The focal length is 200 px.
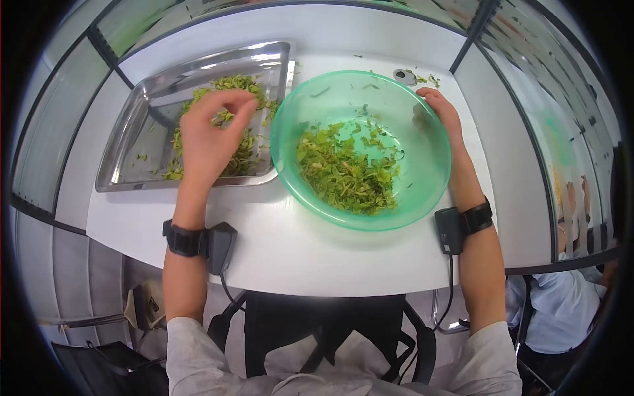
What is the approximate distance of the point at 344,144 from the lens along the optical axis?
309mm

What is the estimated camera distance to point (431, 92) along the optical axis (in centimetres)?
24.6

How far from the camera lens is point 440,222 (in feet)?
0.81

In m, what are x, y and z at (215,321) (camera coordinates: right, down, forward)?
(-0.228, 0.285, 0.340)

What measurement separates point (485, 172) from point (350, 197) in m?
0.30

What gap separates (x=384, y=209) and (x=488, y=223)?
16.4cm

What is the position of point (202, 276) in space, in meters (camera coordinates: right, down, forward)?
(-0.162, 0.116, 0.233)

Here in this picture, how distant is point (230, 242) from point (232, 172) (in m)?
0.12

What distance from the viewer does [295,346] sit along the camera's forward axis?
37.3cm

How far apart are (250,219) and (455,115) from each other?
0.35 meters

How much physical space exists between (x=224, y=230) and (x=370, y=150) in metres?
0.24

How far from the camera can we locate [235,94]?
188mm

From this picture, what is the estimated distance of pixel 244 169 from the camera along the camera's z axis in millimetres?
297

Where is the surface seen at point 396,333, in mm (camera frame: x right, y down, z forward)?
(236, 419, 466)

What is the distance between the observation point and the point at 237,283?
0.28 m

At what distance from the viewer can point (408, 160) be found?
0.30 meters

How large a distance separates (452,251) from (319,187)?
0.705 ft

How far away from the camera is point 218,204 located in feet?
0.93
